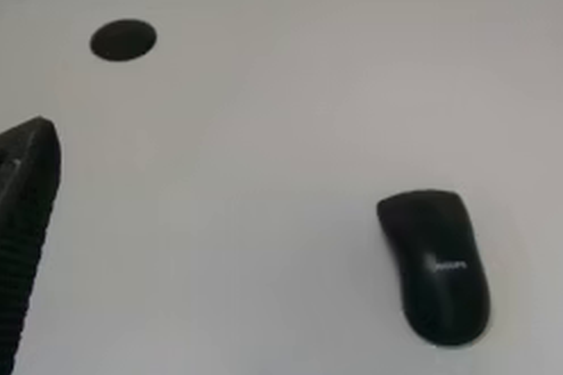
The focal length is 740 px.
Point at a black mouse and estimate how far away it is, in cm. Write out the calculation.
Pixel: (423, 214)
Edge pixels: (416, 191), (459, 345)
Span in the image = √((459 - 416)² + (345 - 191)²) = 160 px
Actual span ≈ 10.3 cm
Distance from the camera = focal length · actual span / span in the image = 740 · 10.3 / 160 = 47.6 cm
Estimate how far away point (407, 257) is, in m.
0.462
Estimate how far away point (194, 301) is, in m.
0.474
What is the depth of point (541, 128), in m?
0.571
